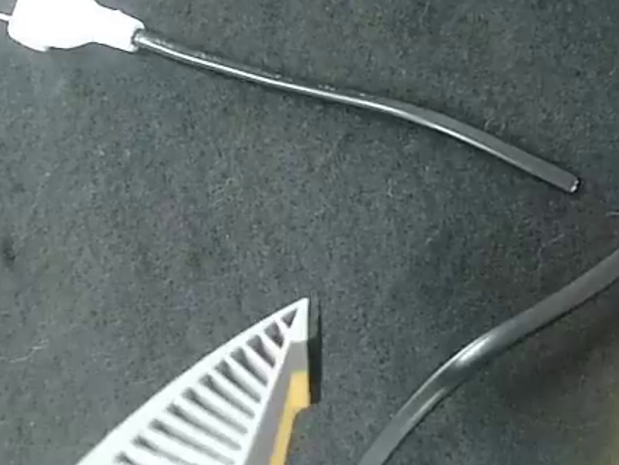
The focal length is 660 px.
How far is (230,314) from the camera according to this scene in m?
0.174

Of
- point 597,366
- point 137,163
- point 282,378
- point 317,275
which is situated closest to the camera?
point 282,378

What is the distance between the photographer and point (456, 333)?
0.153 metres

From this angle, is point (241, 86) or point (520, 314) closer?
point (520, 314)

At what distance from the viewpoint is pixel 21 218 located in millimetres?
203

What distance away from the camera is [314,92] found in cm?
17.3

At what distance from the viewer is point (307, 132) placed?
17.4 cm

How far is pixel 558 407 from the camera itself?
0.143 m

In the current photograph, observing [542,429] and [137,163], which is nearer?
[542,429]

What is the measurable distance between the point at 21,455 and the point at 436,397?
119 millimetres

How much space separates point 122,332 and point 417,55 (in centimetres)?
10.8

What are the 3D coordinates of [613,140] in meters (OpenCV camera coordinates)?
(0.069, -0.021, 0.146)

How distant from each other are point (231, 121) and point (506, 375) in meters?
0.097

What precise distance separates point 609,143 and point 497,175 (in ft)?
0.084

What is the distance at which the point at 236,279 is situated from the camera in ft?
0.574

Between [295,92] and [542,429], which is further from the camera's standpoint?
[295,92]

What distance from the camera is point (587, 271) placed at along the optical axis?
0.144 metres

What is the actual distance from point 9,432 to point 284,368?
12.2 cm

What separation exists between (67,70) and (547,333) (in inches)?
6.19

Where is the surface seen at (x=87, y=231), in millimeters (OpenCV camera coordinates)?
(-63, 0, 194)

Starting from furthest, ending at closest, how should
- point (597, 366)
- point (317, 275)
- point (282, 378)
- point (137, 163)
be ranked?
point (137, 163)
point (317, 275)
point (597, 366)
point (282, 378)

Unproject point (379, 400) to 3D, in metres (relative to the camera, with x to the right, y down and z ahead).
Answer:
(0.017, 0.040, 0.157)

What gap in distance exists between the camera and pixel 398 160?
16.3cm
